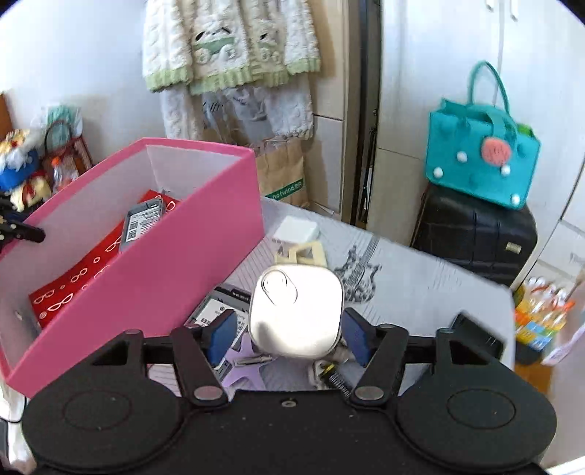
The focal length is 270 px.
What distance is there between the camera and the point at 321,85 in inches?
35.61

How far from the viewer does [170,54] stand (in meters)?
0.509

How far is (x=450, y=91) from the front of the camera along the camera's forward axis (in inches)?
22.76

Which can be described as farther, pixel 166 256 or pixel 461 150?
pixel 461 150

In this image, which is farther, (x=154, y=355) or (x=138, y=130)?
(x=138, y=130)

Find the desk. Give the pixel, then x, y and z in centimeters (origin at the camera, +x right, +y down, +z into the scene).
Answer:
[421,285], at (14.1, 3.2, 26.4)

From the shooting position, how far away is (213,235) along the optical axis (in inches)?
9.22

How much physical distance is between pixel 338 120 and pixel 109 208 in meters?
0.927

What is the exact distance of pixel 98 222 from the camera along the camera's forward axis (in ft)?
1.003

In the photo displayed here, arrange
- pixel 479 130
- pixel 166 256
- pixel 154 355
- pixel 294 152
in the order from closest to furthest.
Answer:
pixel 154 355 < pixel 166 256 < pixel 479 130 < pixel 294 152

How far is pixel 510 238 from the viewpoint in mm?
535

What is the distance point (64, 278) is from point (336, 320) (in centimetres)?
33.4

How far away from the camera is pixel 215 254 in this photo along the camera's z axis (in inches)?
9.76

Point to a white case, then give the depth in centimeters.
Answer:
(296, 314), 20.7 centimeters

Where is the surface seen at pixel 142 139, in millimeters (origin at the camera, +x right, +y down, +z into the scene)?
(-208, -165, 323)

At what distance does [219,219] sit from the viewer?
0.235 m

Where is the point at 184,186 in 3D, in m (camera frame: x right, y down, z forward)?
(-0.141, -0.094, 0.344)

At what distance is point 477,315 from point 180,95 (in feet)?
2.775

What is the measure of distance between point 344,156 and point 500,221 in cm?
70.3
